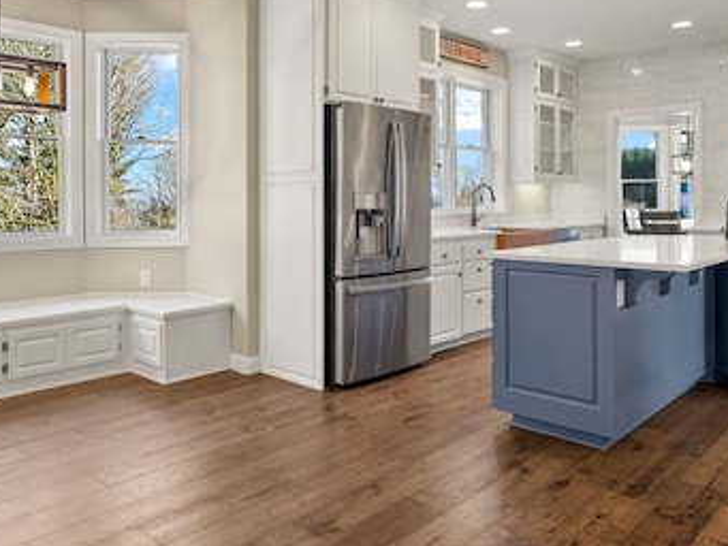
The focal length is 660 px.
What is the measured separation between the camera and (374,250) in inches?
175

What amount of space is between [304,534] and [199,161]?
3.13m

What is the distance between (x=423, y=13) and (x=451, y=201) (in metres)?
1.90

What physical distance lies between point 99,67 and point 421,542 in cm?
404

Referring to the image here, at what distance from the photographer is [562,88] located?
728cm

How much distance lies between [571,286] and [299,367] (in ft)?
6.26

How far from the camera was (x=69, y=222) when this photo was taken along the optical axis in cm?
479

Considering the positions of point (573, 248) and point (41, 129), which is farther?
point (41, 129)

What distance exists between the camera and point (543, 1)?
512 centimetres

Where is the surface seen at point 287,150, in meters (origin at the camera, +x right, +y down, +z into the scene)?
(-0.52, -0.83, 4.37)

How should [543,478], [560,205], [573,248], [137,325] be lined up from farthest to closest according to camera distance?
[560,205] > [137,325] > [573,248] > [543,478]

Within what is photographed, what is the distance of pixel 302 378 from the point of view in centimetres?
442

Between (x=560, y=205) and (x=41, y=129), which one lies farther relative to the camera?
(x=560, y=205)

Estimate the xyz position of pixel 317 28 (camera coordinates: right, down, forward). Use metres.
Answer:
(-0.30, -1.57, 4.09)

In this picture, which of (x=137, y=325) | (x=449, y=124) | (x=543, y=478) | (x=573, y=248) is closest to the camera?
(x=543, y=478)

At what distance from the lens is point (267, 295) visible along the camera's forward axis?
461 centimetres

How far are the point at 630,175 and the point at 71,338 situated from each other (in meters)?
5.92

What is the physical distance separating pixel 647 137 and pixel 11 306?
6.37 meters

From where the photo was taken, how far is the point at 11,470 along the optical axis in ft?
10.0

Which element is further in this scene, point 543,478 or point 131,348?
point 131,348

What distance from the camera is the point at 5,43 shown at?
4.40 meters

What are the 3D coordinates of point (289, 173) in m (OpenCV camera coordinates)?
(-0.50, -0.67, 4.38)

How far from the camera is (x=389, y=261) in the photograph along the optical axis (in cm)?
456
